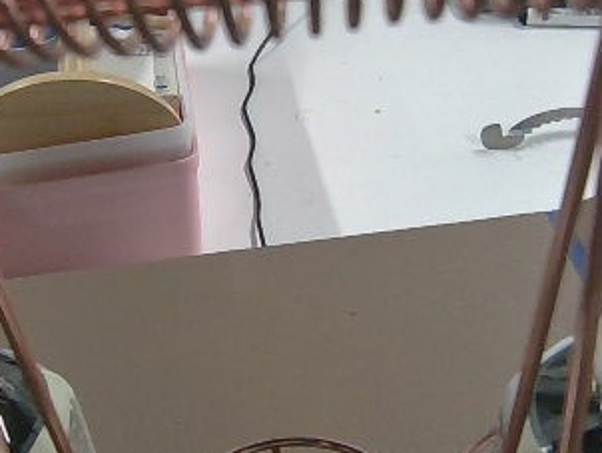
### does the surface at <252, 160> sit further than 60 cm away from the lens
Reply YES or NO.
YES.

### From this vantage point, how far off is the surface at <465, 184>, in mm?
About 748 mm.

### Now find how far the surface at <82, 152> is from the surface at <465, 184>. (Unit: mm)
Estimated: 311 mm.

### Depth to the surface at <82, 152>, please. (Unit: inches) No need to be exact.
Somewhere near 24 in.

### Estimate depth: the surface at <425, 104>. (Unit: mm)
It's 835 mm away.

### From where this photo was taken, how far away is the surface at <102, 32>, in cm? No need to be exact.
It's about 11 cm away.

